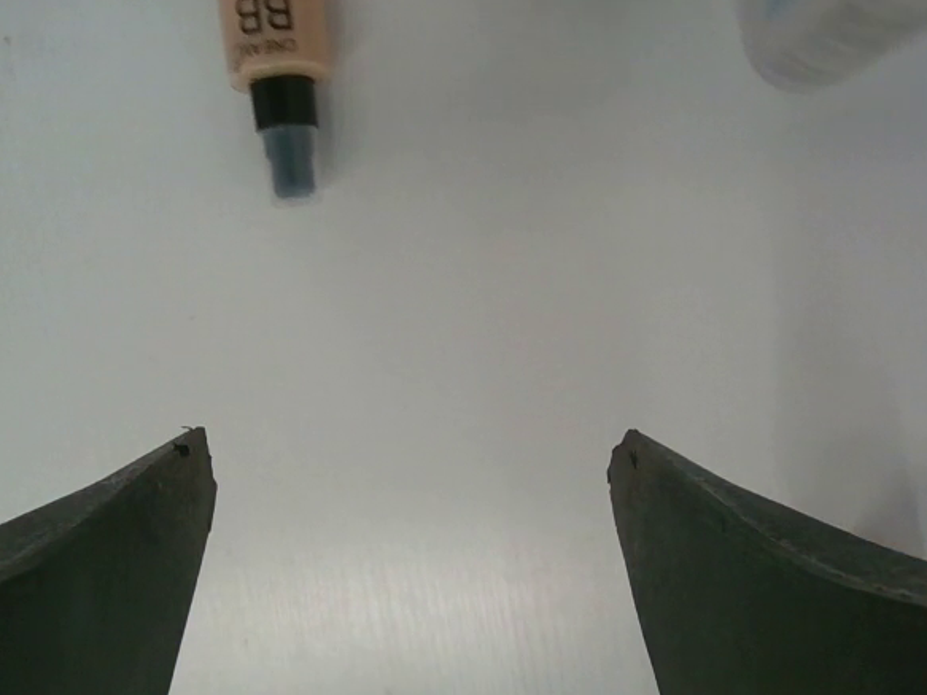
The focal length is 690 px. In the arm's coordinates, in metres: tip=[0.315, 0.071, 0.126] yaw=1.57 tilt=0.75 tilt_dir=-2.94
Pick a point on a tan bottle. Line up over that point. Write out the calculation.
Tan bottle: pixel (275, 34)
Going straight down, the gripper lands at: (468, 361)
Offset right in the image ≈ -0.063 m
Offset up in the image ≈ 0.113 m
Image right, in the arm's axes = (cos(yaw), sin(yaw)) = (cos(1.57), sin(1.57)) = (0.001, 1.000)
Image up, in the arm's axes = (-sin(yaw), cos(yaw)) = (-1.000, 0.001)
Move = offset right * image right + offset up * image up = -0.063 * (0.001, 1.000) + 0.113 * (-1.000, 0.001) = (-0.113, -0.063) m
New position = tip + move = (0.315, 0.071) + (-0.113, -0.063) = (0.202, 0.008) m
Distance to move = sqrt((-0.113)^2 + (-0.063)^2) = 0.129 m
Lined up already (within 0.02 m)? 0.129 >= 0.02, so no
